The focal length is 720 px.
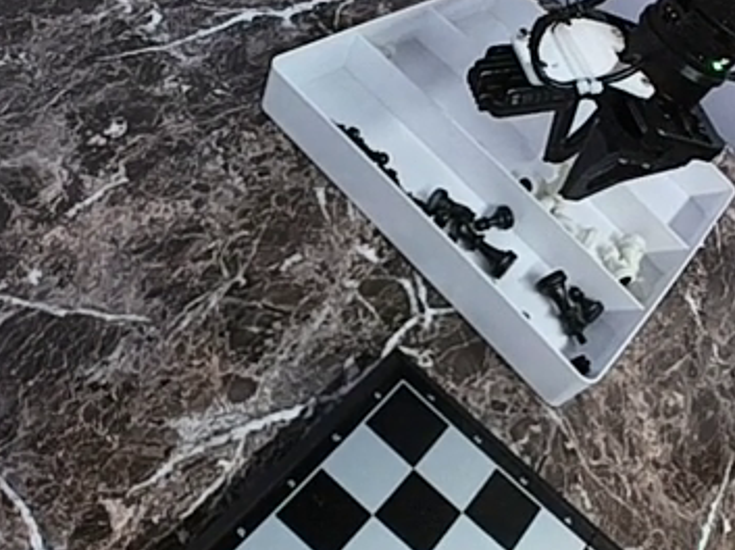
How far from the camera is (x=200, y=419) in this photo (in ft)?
1.064

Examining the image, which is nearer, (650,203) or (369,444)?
(369,444)

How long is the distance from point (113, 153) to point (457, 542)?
0.907 ft

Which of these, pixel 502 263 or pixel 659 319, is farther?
pixel 659 319

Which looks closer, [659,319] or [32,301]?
[32,301]

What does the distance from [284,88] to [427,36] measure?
0.483ft

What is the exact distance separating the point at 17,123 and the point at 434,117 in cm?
25.8

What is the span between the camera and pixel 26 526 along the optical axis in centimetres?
27.0

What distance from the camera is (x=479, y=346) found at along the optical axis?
1.303ft

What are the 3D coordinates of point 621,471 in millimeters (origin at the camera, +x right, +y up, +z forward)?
(145, -113, 382)

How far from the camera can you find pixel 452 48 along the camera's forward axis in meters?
0.501

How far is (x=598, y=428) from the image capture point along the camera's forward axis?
0.394 meters

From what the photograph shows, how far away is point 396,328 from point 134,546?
179 mm

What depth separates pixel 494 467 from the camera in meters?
0.341

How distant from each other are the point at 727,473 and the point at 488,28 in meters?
0.392

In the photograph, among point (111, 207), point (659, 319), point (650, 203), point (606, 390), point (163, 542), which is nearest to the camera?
point (163, 542)

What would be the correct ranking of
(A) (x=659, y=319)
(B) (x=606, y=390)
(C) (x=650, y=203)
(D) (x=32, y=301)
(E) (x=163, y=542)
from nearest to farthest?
(E) (x=163, y=542) → (D) (x=32, y=301) → (B) (x=606, y=390) → (A) (x=659, y=319) → (C) (x=650, y=203)

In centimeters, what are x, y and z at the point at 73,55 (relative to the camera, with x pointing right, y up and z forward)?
(-18.7, 13.8, 41.4)

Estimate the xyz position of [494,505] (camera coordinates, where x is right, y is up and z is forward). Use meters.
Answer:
(0.061, -0.111, 0.330)

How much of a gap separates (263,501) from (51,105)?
260mm

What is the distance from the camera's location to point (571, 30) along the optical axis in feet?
1.223

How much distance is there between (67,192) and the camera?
362mm

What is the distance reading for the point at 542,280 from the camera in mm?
423
